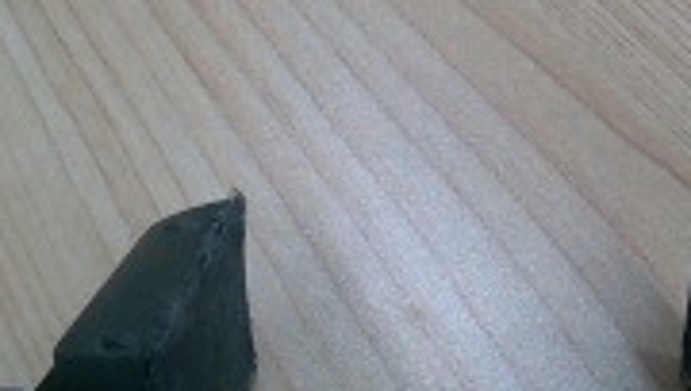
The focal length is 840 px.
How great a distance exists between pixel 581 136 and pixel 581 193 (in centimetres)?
1.0

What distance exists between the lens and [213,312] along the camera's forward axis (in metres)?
0.080

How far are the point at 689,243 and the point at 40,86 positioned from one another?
0.332ft

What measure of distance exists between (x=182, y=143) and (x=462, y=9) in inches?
2.01

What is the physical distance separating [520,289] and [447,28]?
1.89 inches

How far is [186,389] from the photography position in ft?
0.235

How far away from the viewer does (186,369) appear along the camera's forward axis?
0.236ft

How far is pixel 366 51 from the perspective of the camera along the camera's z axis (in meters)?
0.136

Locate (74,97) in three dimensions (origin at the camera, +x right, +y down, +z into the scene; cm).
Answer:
(-4.2, -1.5, 13.4)

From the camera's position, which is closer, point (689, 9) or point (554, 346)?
point (554, 346)

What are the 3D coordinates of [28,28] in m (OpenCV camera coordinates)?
(-0.052, -0.028, 0.142)

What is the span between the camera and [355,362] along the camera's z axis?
0.354ft

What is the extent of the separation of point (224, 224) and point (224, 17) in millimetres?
64

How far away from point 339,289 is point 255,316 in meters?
0.012

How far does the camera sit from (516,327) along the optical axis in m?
0.109

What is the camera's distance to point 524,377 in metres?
0.105

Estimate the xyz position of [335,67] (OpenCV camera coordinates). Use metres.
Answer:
(-0.001, -0.020, 0.134)

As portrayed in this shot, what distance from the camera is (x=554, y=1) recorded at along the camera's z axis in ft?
0.457

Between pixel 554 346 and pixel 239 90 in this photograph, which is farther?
pixel 239 90

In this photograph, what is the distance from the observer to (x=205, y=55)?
13.7 centimetres
